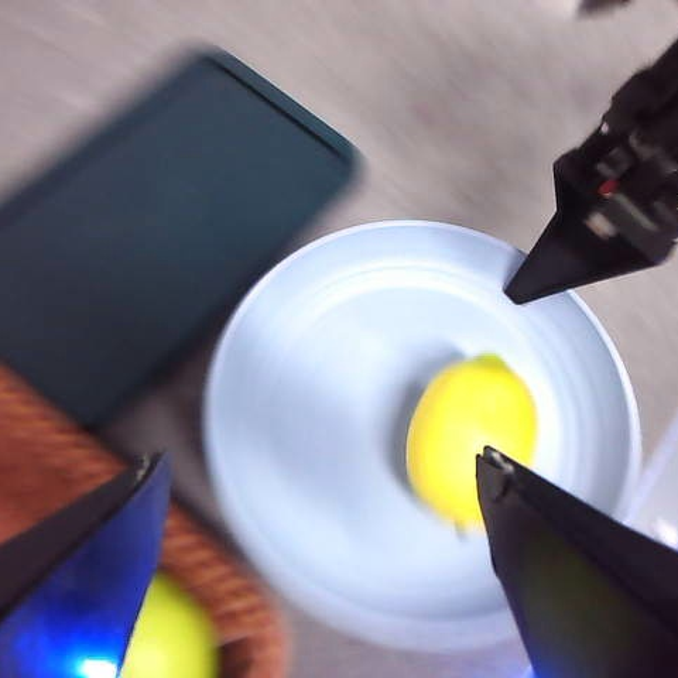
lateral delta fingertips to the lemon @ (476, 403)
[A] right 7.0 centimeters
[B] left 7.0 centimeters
[A]
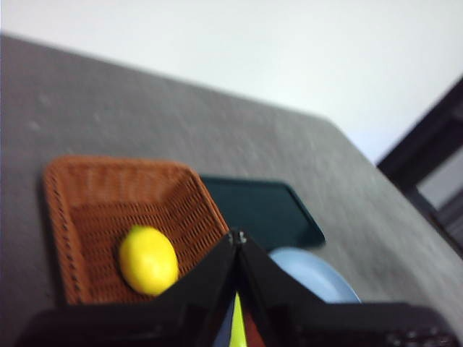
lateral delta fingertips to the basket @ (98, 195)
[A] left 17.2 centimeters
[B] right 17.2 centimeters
[A]
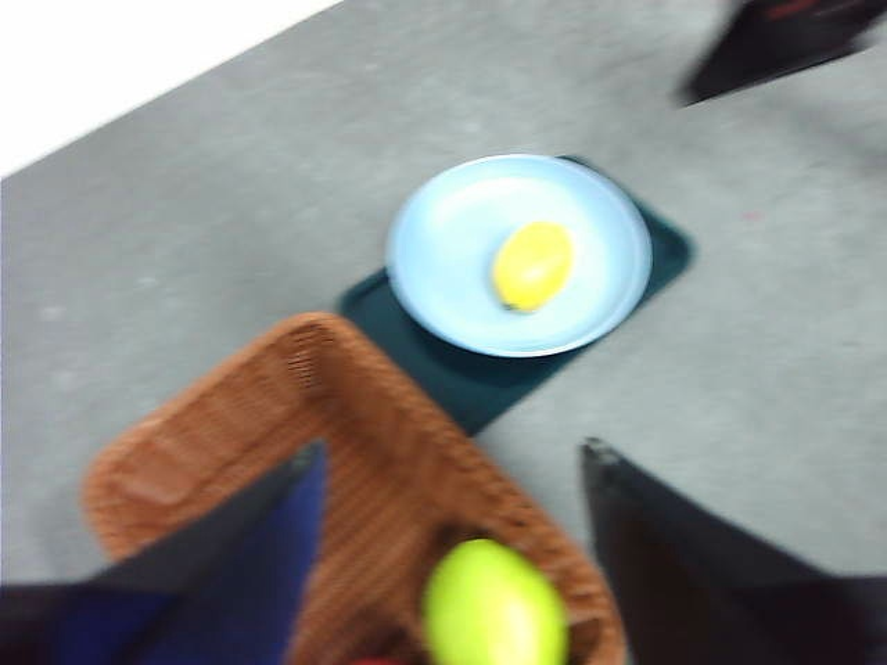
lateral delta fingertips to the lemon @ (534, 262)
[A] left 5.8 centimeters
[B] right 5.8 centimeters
[B]
